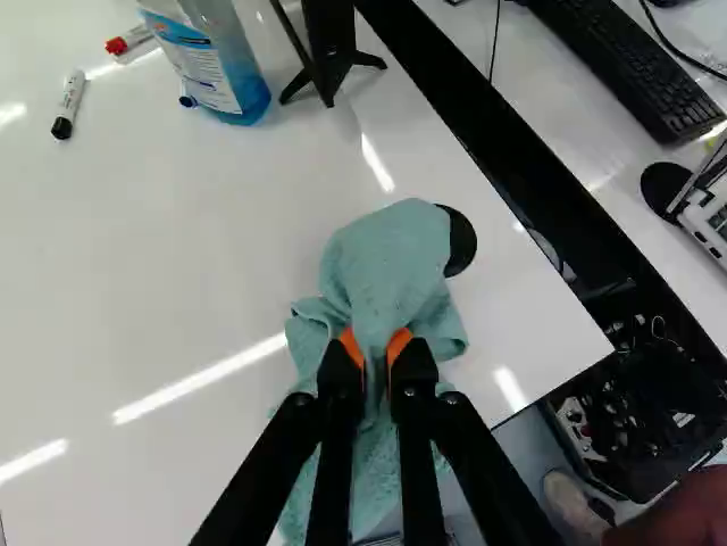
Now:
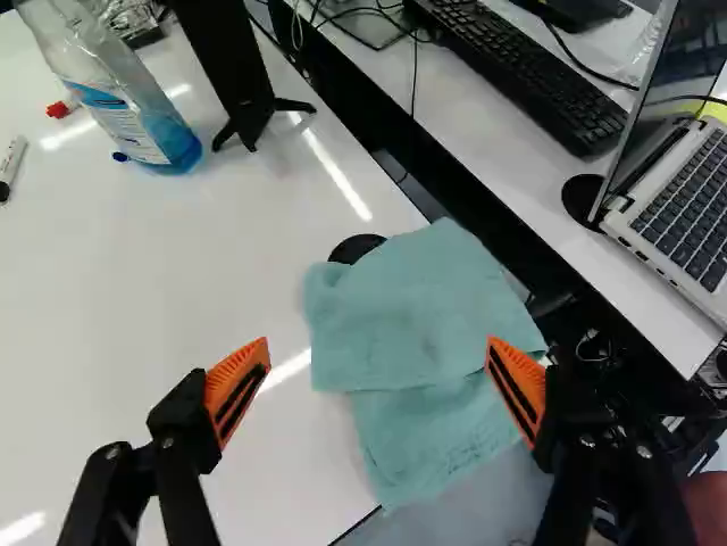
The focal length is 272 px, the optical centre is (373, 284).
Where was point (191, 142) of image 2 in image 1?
[263, 92]
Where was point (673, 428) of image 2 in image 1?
[682, 424]
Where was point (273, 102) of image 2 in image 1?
[351, 55]
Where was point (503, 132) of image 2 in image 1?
[585, 107]
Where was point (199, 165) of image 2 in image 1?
[266, 117]
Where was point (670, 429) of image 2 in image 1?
[680, 425]
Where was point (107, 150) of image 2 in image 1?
[176, 93]
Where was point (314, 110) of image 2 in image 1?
[385, 67]
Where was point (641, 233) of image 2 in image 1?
[717, 230]
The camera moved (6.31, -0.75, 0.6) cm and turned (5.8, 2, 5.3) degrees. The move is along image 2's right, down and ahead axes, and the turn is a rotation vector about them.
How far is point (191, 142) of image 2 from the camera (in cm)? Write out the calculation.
Same point in image 1: (263, 92)
Lens distortion: small
With the camera's turn undone = (263, 92) rotated by (-5.8, -2, -5.3) degrees = (244, 139)
Shift in x = 244 − 191 = 53 px
Pixels from centre = 244 − 373 = -129 px
Depth = (focal length × move right − pixels from centre × move ahead) / shift = (272 × 6.31 − (-129) × 0.6) / 53 = (1716.32 − (-77.4)) / 53 = 1793.72 / 53 = 33.8 cm
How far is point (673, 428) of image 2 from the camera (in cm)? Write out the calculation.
Same point in image 1: (682, 424)
Lens distortion: too large to triangulate
Depth ≈ 74.7 cm
